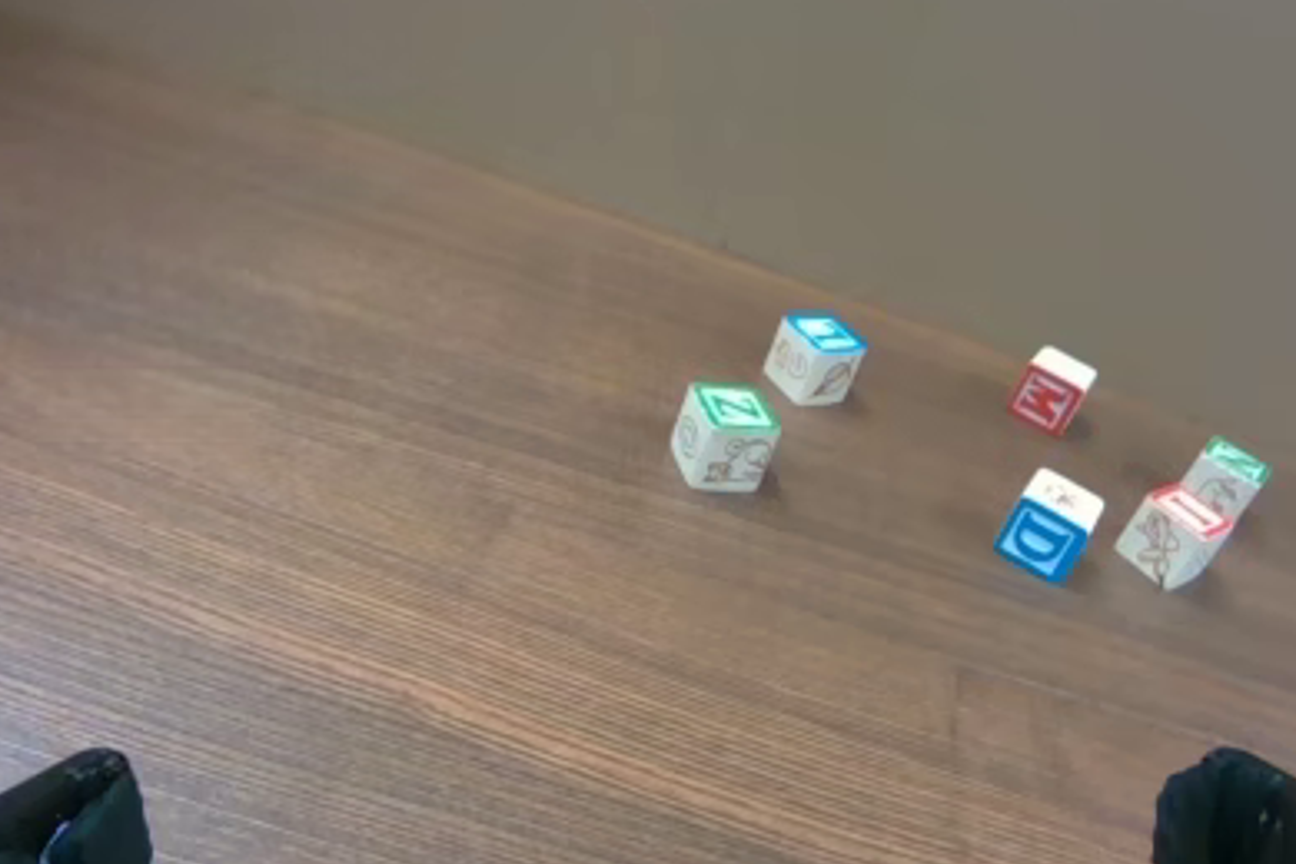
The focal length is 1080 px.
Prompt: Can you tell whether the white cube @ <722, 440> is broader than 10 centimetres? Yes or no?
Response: no

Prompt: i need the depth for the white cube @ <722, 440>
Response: It's roughly 0.415 metres from the lens.

